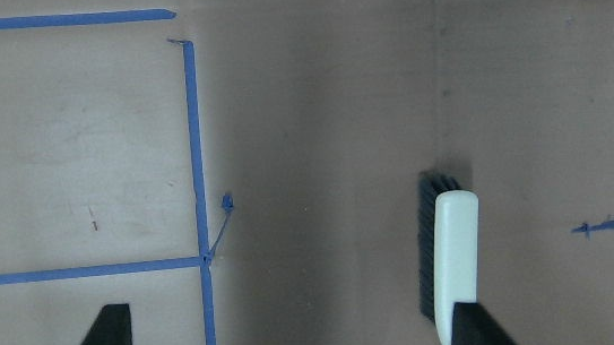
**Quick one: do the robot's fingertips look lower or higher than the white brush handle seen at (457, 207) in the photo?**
lower

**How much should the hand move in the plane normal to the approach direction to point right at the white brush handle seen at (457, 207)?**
7 in to the right and 2 in down

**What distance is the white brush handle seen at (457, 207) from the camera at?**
18 in

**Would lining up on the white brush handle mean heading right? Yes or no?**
yes

